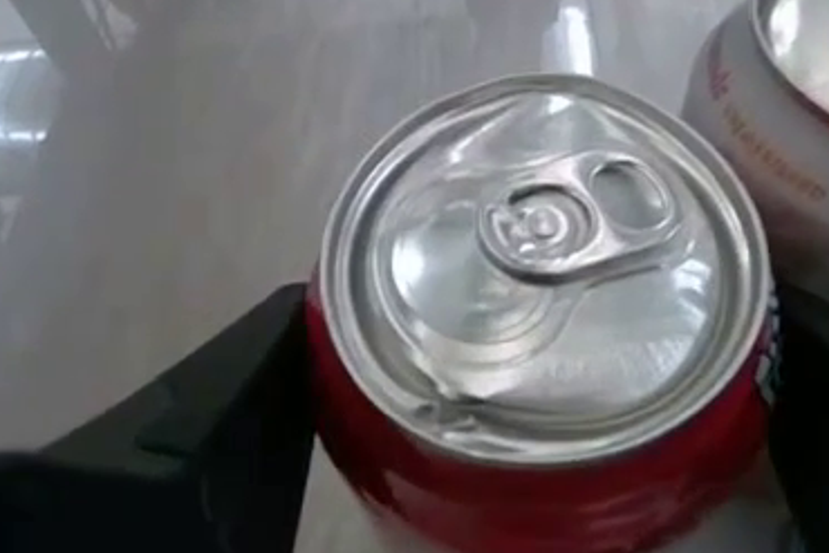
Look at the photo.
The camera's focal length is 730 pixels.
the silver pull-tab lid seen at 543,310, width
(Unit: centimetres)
Best guess: 5.4 centimetres.
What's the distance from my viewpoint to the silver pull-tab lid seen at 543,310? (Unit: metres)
Its depth is about 0.083 metres.
